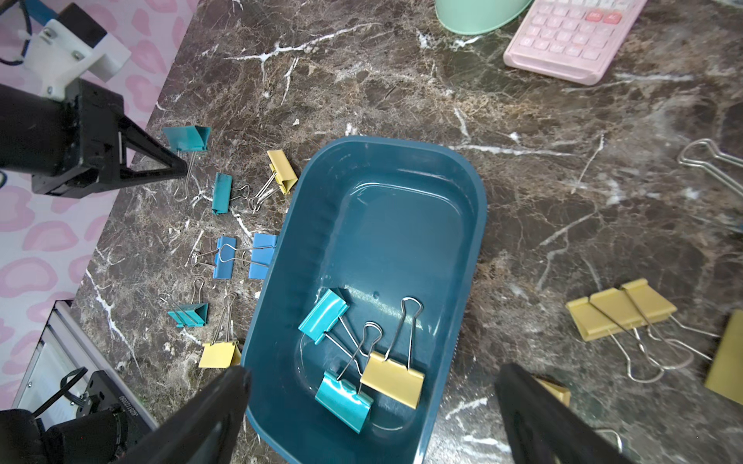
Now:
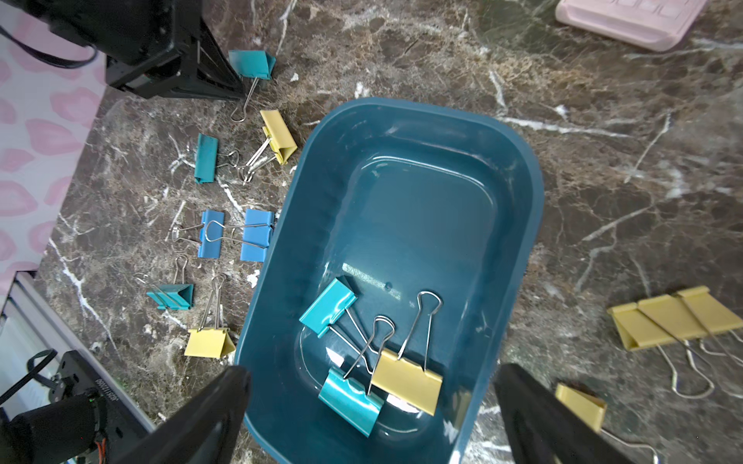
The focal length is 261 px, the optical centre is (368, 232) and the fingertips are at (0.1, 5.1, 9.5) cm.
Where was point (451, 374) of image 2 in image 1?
[431, 371]
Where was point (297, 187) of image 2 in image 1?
[293, 213]
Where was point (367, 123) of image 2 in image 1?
[351, 156]
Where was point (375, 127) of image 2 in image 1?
[359, 159]
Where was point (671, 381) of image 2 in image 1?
[626, 368]
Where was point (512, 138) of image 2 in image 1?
[462, 163]
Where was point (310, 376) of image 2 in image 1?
[308, 380]
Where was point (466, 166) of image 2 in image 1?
[437, 186]
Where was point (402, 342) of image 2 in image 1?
[389, 344]
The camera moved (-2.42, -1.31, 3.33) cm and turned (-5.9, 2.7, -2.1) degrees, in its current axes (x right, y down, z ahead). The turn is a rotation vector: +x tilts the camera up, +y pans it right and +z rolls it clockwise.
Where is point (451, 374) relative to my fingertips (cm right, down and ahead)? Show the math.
Match in image 1: (431, 371)
Lens distortion: small
Without the rotation = (431, 371) rotated by (5.9, -2.7, 2.1) degrees = (411, 339)
Disparity in x = 411 - 451 = -40 px
Pixels from centre = 411 - 368 = 43 px
Depth = (focal length * move right - pixels from centre * move ahead) / disparity = (261 * (-2.42) - 43 * 3.33) / (-40) = (-631.62 - 143.19) / (-40) = -774.81 / (-40) = 19.4 cm
Right of the camera ≈ 6.1 cm
Down from the camera ≈ 9.8 cm
Offset = (right, down, depth) - fingertips = (6.1, 9.8, 19.4) - (0.1, 5.1, 9.5) = (6.0, 4.7, 9.9) cm
Would closing now pinch that exact spot? no
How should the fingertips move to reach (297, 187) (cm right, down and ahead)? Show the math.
Match in image 1: (293, 213)
Lens distortion: small
Without the rotation = (293, 213) rotated by (5.9, -2.7, 2.1) degrees = (280, 182)
Disparity in x = 280 - 297 = -17 px
Pixels from centre = 280 - 368 = -88 px
Depth = (focal length * move right - pixels from centre * move ahead) / disparity = (261 * (-2.42) - (-88) * 3.33) / (-17) = (-631.62 - (-293.04)) / (-17) = -338.58 / (-17) = 19.9 cm
Right of the camera ≈ -5.4 cm
Down from the camera ≈ -3.2 cm
Offset = (right, down, depth) - fingertips = (-5.4, -3.2, 19.9) - (0.1, 5.1, 9.5) = (-5.5, -8.3, 10.4) cm
Would closing now pinch that exact spot? no
